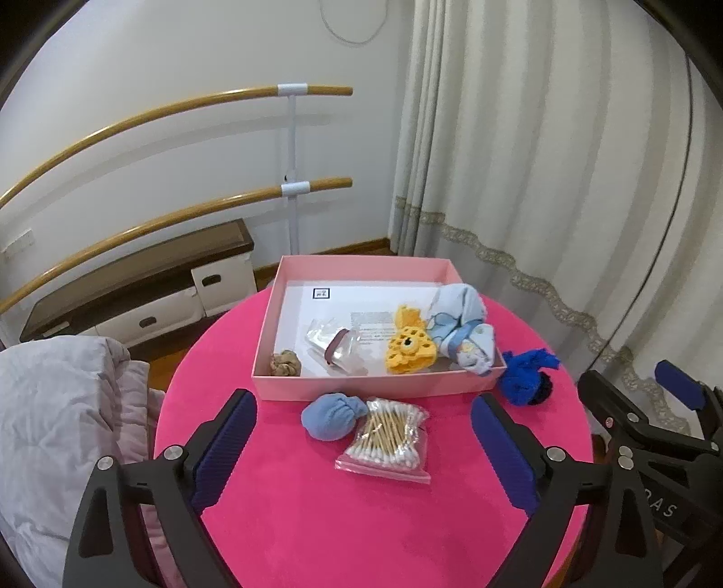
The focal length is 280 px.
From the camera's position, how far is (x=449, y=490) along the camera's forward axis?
0.264m

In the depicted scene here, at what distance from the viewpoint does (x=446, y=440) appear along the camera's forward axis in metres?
0.310

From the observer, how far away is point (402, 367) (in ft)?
1.188

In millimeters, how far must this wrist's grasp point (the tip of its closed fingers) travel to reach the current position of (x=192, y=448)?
80

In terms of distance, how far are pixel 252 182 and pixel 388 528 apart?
1.188 m

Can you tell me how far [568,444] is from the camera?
0.299m

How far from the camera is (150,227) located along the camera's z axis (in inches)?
30.09

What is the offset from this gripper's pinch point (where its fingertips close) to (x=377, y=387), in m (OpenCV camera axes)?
(0.015, 0.040, 0.193)

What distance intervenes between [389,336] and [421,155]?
1049 mm

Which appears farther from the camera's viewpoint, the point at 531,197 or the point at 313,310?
the point at 531,197

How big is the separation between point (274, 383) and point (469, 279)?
121.0 centimetres

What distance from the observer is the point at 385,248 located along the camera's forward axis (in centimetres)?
167.7

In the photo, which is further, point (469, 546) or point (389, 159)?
point (389, 159)

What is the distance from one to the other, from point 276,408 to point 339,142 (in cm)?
118.5

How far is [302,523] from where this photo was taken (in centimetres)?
23.0

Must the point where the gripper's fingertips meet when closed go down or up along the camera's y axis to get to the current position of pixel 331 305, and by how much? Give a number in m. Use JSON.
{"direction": "up", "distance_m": 0.062}

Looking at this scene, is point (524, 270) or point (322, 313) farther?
point (524, 270)

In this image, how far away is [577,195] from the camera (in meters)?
0.723

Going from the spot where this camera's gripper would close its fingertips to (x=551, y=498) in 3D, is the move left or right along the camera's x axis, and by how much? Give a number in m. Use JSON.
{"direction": "right", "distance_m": 0.049}

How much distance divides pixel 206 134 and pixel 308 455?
42.46 inches

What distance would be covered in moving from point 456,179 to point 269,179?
79.3cm

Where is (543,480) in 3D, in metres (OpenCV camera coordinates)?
(0.052, 0.045, 0.061)

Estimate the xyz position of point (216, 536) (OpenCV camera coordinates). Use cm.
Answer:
(-15.3, 22.1, 20.3)

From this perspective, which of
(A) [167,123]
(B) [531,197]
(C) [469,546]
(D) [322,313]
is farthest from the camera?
(B) [531,197]

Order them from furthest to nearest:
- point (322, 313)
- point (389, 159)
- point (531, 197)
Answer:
1. point (389, 159)
2. point (531, 197)
3. point (322, 313)

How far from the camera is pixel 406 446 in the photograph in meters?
0.277

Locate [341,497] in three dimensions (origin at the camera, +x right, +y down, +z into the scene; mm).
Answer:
(-24, 180, 254)
